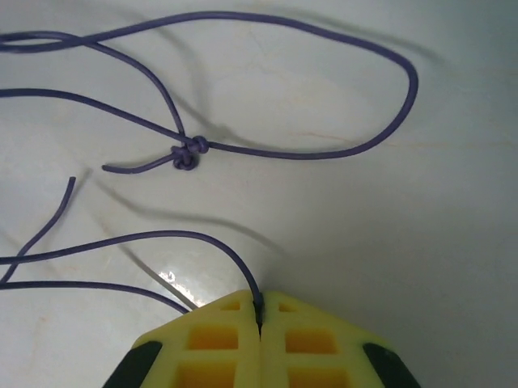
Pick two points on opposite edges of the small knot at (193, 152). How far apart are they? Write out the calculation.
True size ~ 1.3 cm
Opposite edges: (173, 161), (209, 146)
Size in the image = sqrt((209 - 173)**2 + (161 - 146)**2) = 39 px
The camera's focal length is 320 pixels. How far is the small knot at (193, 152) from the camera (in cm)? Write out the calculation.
Depth = focal length * true size / size in the image = 320 * 1.3 / 39 = 10.7 cm
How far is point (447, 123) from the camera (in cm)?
8.3
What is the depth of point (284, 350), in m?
0.061
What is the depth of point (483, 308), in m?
0.082
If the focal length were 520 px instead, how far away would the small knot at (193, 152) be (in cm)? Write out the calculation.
Depth = focal length * true size / size in the image = 520 * 1.3 / 39 = 17.3 cm
